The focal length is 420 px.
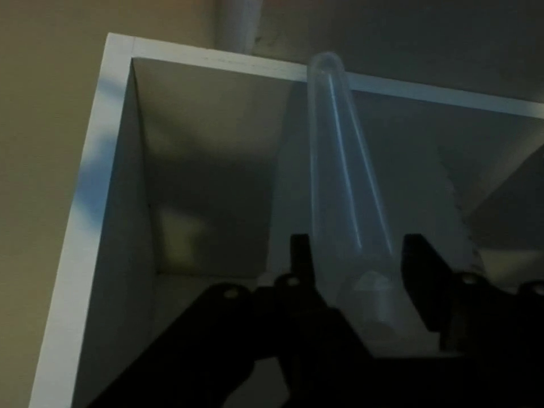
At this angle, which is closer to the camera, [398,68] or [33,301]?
[398,68]

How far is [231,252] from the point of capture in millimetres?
457

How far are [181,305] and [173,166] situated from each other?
0.857 ft

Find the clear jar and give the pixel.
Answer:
[341, 170]

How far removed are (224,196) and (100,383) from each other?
182 mm

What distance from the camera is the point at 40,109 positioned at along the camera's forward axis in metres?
0.576

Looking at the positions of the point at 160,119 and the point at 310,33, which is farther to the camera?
the point at 160,119

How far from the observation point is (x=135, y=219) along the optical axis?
0.271 metres

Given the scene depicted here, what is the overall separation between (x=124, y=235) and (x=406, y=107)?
18.0 centimetres

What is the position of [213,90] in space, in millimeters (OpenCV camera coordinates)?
(-33, -63, 234)

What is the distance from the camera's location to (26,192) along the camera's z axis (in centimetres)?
53.6

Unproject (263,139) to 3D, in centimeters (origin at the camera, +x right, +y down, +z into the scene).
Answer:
(-0.5, -4.3, 27.5)

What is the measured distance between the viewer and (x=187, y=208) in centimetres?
36.2

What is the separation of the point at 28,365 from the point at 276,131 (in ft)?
1.388

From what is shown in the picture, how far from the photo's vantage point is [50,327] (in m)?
0.151

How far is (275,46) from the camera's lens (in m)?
0.222

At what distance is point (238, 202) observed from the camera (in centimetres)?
35.5
